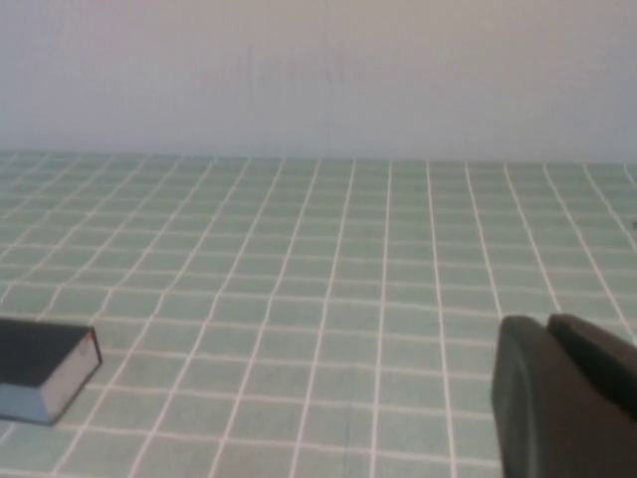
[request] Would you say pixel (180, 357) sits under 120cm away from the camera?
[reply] Yes
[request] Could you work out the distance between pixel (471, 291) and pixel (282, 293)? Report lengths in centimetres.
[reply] Just about 17.8cm.
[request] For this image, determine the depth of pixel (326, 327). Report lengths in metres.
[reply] It's about 0.524m away.
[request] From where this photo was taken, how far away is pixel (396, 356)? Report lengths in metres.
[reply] 0.486m from the camera.
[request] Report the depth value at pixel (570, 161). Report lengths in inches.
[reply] Its depth is about 33.0in.
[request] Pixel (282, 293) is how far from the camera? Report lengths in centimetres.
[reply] Looks like 57.5cm.
